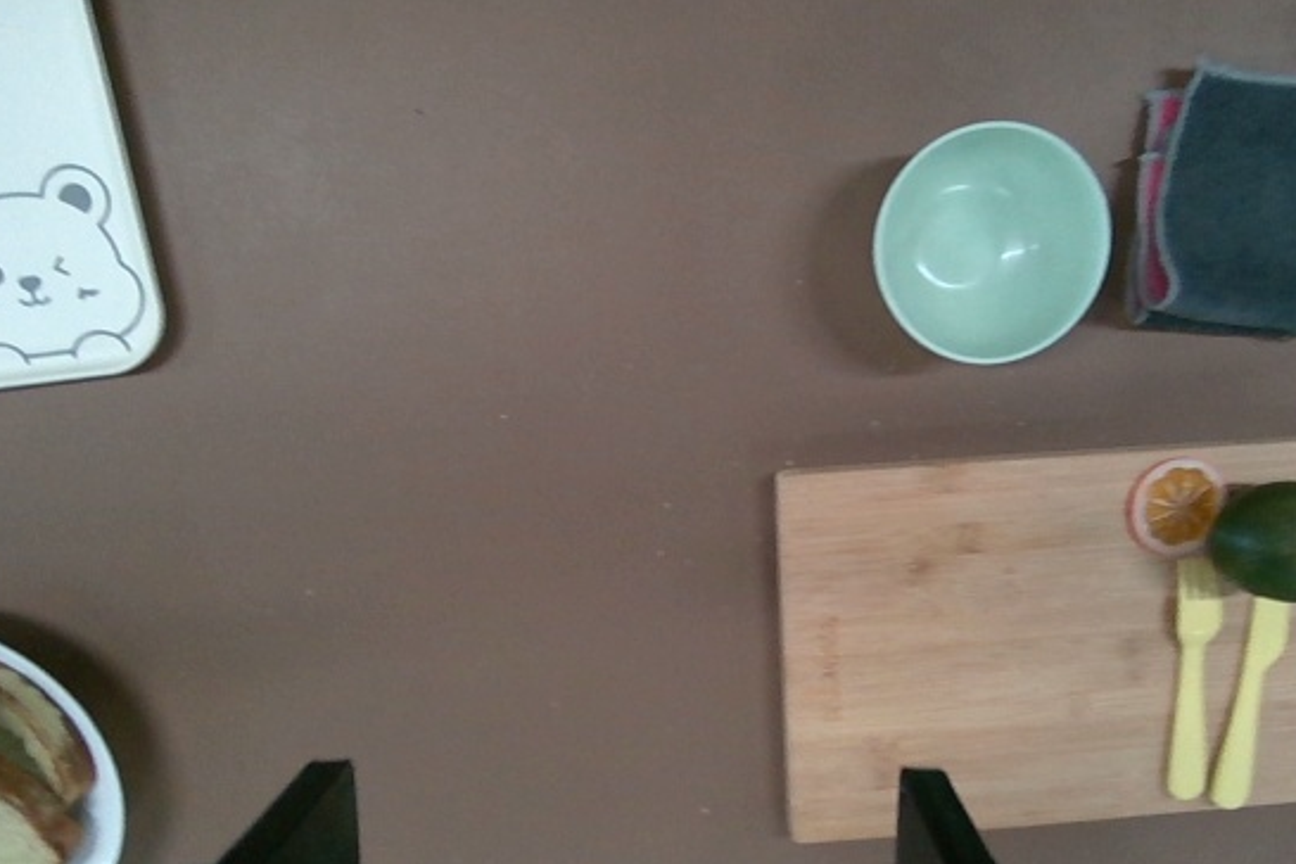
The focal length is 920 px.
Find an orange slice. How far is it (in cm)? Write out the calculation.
Position in the image: (1178, 497)
Opposite edges: (1152, 549), (1196, 459)
Size in the image = √((1196 - 1152)² + (549 - 459)²) = 100 px
True size ≈ 5.7 cm
Depth = focal length · true size / size in the image = 920 · 5.7 / 100 = 52.4 cm
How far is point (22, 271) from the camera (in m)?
0.496
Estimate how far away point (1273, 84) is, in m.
0.487
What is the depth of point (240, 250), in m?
0.502
